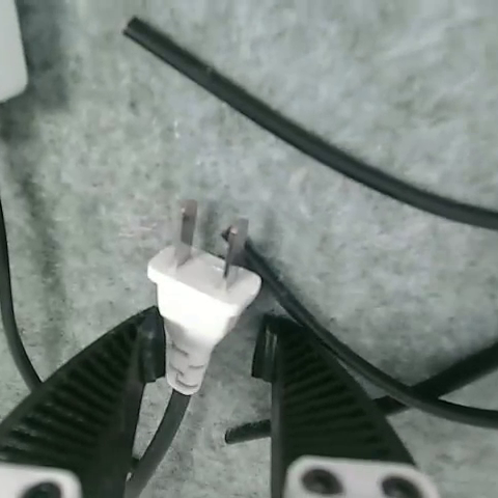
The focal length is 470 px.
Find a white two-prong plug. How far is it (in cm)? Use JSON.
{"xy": [204, 291], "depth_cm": 10.5}
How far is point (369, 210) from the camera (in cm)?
10.0
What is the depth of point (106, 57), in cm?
9.6
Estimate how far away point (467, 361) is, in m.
0.110
